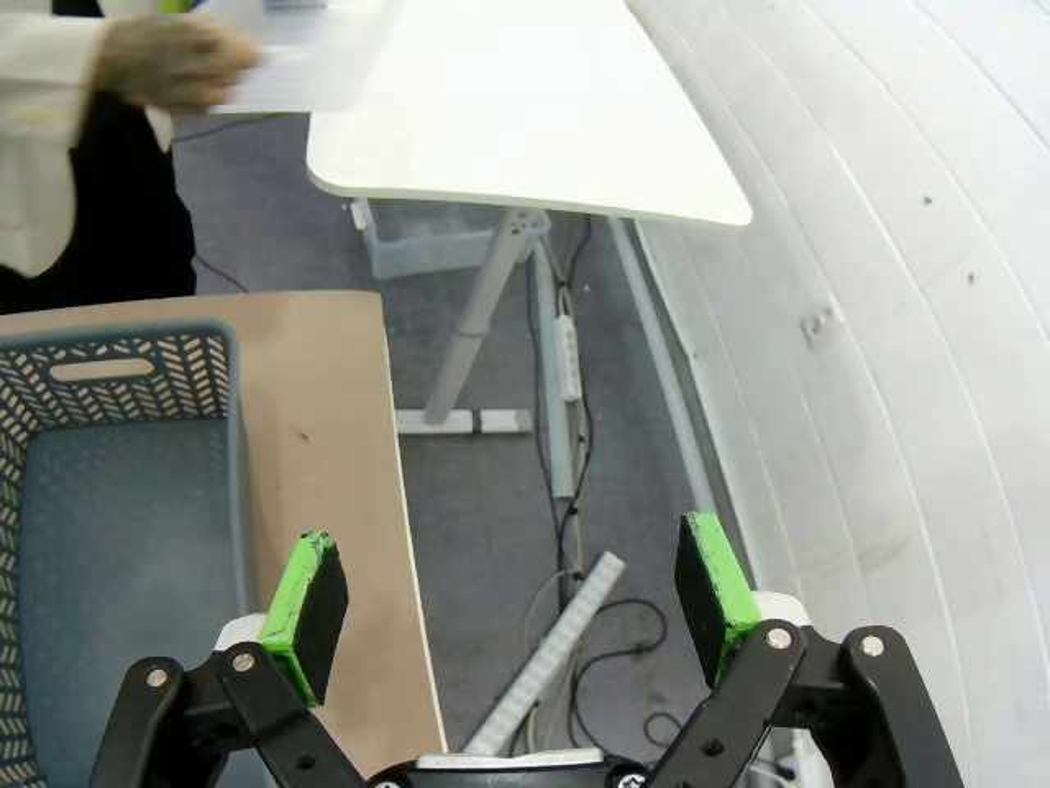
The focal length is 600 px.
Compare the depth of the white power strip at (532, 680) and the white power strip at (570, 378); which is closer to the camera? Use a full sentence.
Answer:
Looking at the white power strip at (532, 680) and the white power strip at (570, 378), the camera sits closer to the white power strip at (532, 680).
